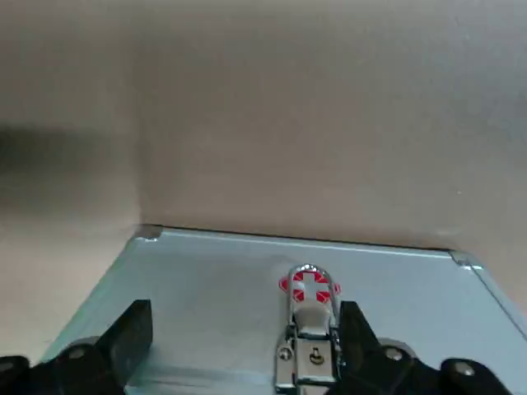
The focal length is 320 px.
Please estimate how far the gray plate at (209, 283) lies ahead of the gripper tips along its pointing axis. I need it in meters.
Answer: 0.031 m.
pointing line of jaws within 0.042 m of the gray plate
Answer yes or no.
Answer: Yes.
Point the gripper at the metal latch: going by the camera picture, up or down?
Answer: Down.
what's the side-to-side gap from the fingers to the metal latch
I need it in meters.
Answer: 0.028 m to the right.
